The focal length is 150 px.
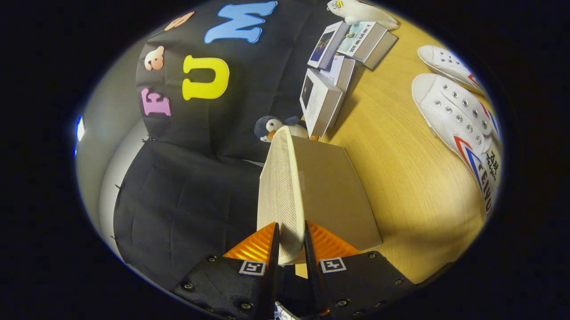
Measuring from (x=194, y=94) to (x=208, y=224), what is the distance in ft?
3.198

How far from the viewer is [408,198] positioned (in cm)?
16.1

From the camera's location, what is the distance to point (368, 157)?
0.873ft

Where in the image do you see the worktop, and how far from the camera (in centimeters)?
[401, 178], 18.3 centimeters

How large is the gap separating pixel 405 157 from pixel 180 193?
120.4 cm

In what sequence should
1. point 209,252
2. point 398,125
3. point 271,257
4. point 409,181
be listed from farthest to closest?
point 209,252 → point 398,125 → point 409,181 → point 271,257

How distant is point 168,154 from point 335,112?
4.430 ft

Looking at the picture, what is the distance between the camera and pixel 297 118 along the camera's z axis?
1.602 ft

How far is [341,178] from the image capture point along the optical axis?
243 mm

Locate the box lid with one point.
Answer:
(280, 191)

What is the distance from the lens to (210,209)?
851mm

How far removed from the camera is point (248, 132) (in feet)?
3.123

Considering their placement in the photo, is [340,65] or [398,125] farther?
[340,65]

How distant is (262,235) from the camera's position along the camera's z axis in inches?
4.42

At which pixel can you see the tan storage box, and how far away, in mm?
(334, 195), 205 mm

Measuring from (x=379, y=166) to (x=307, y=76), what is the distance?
446mm

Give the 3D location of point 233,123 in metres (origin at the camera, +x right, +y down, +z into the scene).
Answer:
(-0.373, -0.325, 0.890)

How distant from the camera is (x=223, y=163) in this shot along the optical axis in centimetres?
108.2

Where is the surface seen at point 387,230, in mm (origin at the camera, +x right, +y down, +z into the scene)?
(165, 125, 180)

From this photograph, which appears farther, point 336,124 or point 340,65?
point 336,124

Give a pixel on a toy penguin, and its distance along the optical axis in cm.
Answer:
(271,127), 47.5 cm
